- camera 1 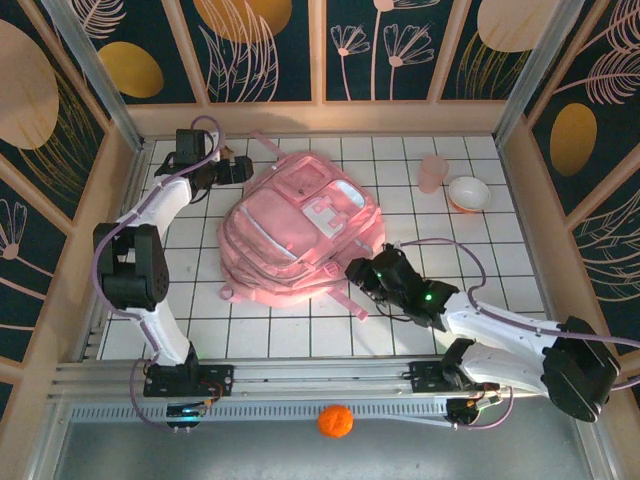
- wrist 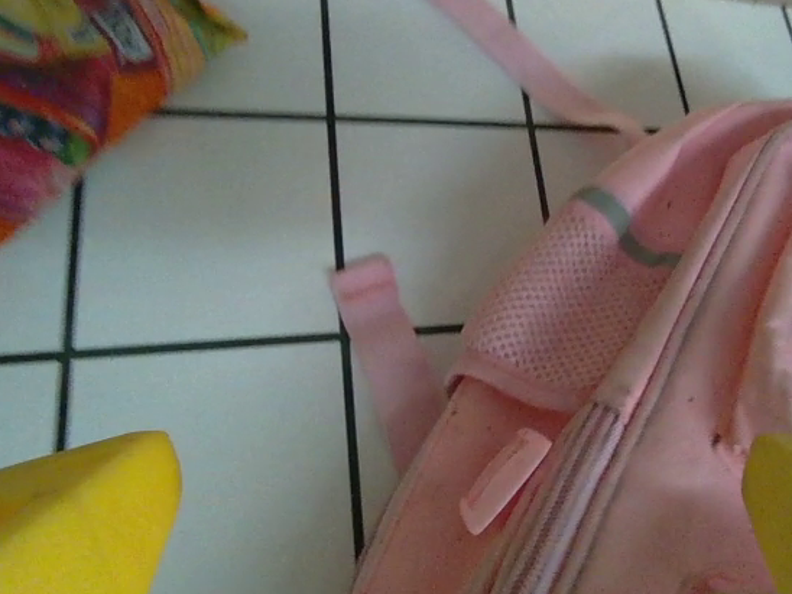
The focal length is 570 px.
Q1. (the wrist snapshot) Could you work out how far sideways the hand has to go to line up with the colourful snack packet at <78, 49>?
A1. 0.139 meters left

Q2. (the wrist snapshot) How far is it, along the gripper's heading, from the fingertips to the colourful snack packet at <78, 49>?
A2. 0.149 meters

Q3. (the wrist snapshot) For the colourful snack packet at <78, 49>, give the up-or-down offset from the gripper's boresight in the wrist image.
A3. 0.047 meters up

